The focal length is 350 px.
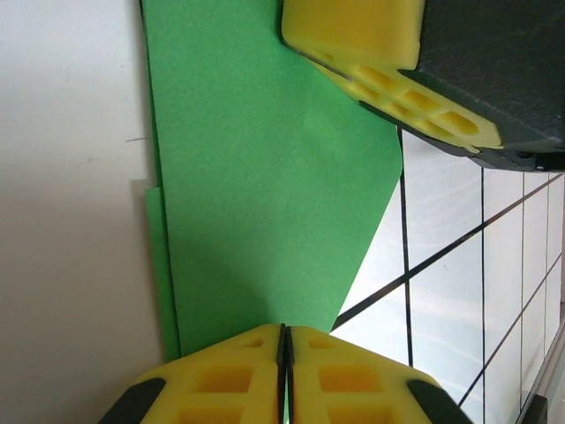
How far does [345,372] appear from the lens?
0.07 meters

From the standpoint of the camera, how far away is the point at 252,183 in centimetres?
9.1

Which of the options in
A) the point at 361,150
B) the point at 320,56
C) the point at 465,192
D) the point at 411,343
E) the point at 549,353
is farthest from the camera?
the point at 549,353

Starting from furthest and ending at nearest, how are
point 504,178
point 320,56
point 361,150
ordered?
point 504,178 → point 361,150 → point 320,56

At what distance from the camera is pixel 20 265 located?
59mm

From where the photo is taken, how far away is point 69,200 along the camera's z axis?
63 millimetres

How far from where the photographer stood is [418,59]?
70 millimetres

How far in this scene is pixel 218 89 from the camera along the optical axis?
0.08 metres

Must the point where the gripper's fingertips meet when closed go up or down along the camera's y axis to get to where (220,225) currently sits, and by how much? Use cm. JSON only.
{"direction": "up", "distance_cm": 3.1}

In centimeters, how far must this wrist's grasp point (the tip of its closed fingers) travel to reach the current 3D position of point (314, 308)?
1.7

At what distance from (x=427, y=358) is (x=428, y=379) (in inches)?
4.83

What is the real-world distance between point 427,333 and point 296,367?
127mm

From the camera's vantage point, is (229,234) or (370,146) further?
(370,146)

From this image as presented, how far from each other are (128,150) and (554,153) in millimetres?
104

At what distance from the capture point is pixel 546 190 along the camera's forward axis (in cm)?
34.8

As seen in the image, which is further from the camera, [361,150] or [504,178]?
[504,178]

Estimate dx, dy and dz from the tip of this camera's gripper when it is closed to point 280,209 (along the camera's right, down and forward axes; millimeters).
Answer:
(-2, -35, 3)

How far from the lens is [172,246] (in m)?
0.08

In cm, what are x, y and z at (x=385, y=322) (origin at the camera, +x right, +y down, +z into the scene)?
(4.3, 4.4, 14.2)

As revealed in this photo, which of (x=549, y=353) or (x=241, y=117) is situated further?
(x=549, y=353)

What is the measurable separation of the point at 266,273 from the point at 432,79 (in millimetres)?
61

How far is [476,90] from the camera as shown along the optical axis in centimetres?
7.0

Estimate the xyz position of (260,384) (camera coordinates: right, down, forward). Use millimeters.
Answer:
(-4, 31, 63)

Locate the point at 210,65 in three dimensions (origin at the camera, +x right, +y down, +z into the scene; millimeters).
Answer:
(-16, -34, 81)

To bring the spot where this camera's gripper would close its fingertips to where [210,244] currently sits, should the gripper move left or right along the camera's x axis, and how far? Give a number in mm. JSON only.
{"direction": "left", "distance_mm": 18}

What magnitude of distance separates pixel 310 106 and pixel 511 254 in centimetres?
24.7

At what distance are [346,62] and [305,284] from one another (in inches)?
2.44
